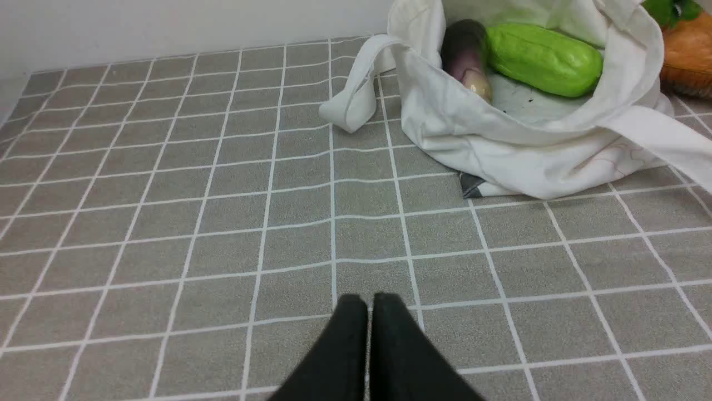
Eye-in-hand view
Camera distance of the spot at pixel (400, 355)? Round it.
9 centimeters
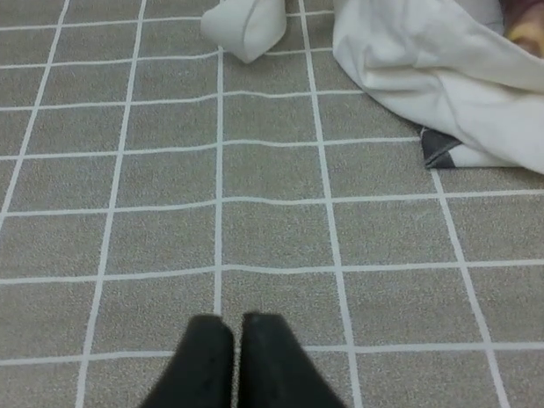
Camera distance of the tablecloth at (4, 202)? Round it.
34 centimeters
